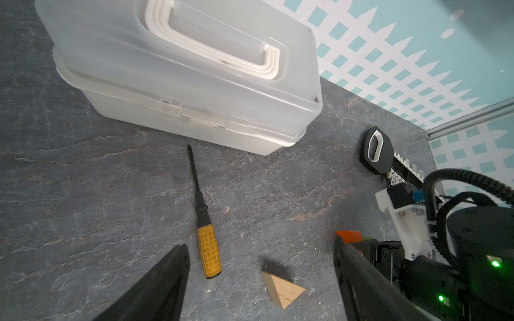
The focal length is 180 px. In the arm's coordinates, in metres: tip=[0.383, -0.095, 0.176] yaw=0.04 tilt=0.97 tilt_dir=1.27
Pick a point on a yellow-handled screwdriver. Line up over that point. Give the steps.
Yellow-handled screwdriver: at (208, 250)
Going straight down, the gripper lands at: (206, 248)
Error right in the picture ~ 0.003 m
Error up in the picture ~ -0.001 m
Picture right, in the arm's axes = (cos(yaw), sin(yaw)) = (cos(0.04), sin(0.04)) = (0.999, 0.040)
Picture up, in the arm's axes = (-sin(yaw), cos(yaw)) = (-0.040, 0.999)
Move = error right * picture right + error up * picture up = 0.003 * (0.999, 0.040) + (-0.001) * (-0.040, 0.999) = (0.003, -0.001) m
New position = tip + move = (0.383, -0.095) + (0.003, -0.001) = (0.386, -0.096) m
Length of the move = sqrt(0.003**2 + (-0.001)**2) = 0.003 m
Lined up before moving (within 0.02 m)? 0.003 < 0.02, so yes
